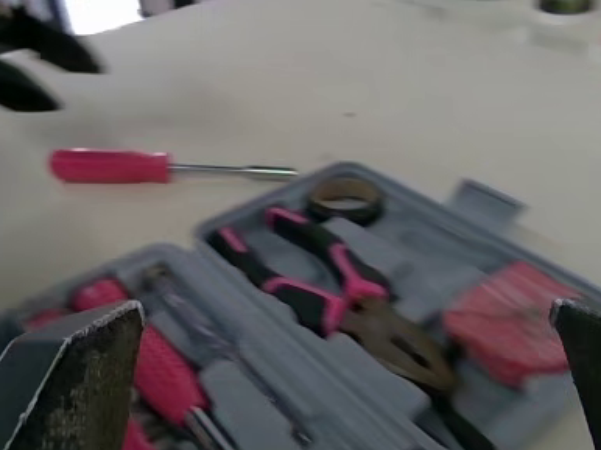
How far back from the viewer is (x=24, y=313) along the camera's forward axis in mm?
287

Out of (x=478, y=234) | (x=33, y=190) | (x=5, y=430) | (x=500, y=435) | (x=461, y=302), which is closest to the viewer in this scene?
(x=5, y=430)

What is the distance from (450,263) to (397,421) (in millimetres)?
111

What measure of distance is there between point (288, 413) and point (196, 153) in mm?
259

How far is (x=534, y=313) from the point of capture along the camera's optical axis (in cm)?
25.4

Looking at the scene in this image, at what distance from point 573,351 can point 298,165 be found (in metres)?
0.33

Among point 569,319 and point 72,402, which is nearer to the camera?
point 72,402

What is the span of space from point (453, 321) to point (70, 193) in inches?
10.87

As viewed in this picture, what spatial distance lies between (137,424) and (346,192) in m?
0.18

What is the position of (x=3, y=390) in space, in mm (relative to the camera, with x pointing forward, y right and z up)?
(62, -32, -17)

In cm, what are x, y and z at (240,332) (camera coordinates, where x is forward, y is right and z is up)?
(26.2, -2.7, -4.7)

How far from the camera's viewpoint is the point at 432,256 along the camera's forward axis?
314 millimetres

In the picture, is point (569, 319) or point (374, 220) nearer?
point (569, 319)

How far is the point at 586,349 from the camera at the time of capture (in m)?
0.09

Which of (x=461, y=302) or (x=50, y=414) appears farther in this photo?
(x=461, y=302)

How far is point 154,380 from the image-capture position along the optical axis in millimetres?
242

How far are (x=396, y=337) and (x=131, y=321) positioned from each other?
17.5cm

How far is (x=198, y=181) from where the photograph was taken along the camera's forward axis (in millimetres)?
414

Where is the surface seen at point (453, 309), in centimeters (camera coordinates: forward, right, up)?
(26.2, 6.6, -3.6)

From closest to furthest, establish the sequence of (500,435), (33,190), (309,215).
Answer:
1. (500,435)
2. (309,215)
3. (33,190)

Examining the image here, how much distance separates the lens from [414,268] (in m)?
0.30

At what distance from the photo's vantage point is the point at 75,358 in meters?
0.07

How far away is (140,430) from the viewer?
224mm
